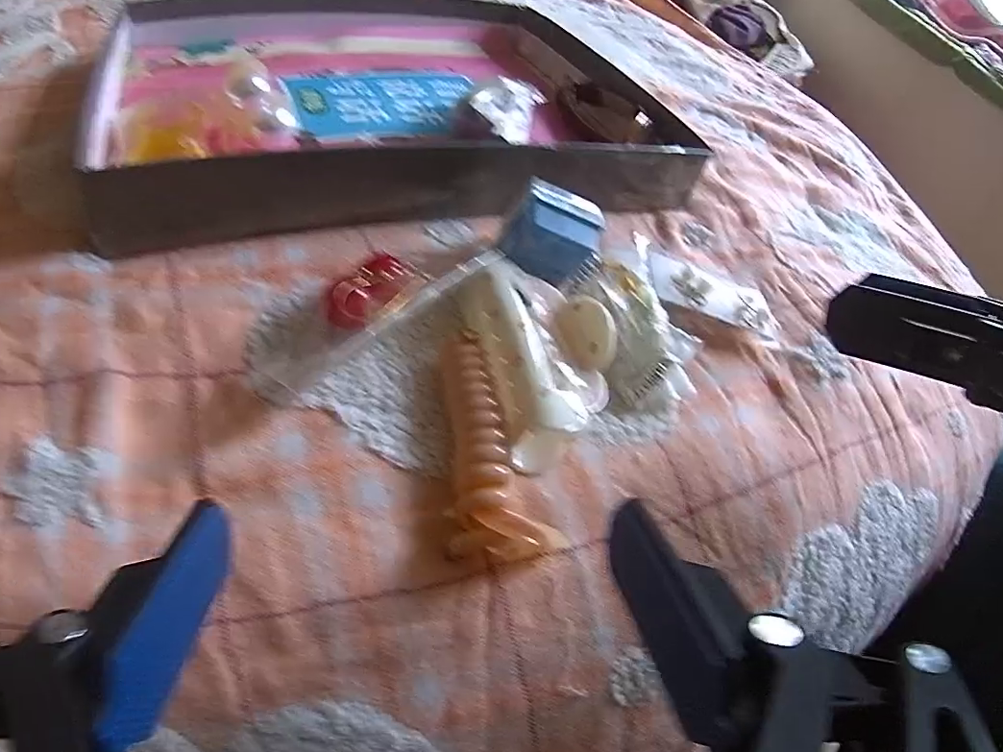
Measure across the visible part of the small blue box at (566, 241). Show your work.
Real span ≈ 3.7 cm
Endpoints: (510, 213), (598, 257)
Span in the image = √((598 − 510)² + (257 − 213)²) = 98 px
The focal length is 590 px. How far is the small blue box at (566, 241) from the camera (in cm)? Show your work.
Depth = focal length × real span ÷ span in the image = 590 × 3.7 ÷ 98 = 22.3 cm
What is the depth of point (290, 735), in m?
0.13
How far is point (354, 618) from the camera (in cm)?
14.8
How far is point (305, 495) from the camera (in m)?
0.17
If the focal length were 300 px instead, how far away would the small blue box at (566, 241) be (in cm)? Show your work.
Depth = focal length × real span ÷ span in the image = 300 × 3.7 ÷ 98 = 11.3 cm
